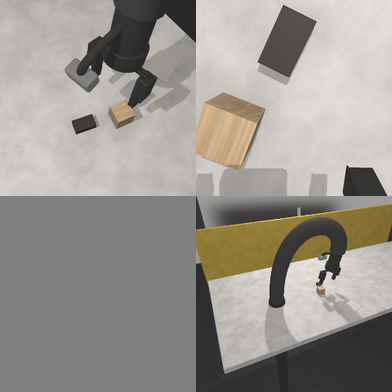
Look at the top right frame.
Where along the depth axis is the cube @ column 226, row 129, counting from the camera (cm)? Somewhere near 14.4 cm.
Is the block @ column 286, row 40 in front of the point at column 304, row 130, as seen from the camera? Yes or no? Yes
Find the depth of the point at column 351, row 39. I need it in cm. Around 16.7 cm.
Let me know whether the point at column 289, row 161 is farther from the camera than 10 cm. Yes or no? Yes
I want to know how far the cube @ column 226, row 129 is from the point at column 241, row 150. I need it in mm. roughly 17 mm
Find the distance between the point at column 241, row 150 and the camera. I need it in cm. I'd say 14.7 cm.
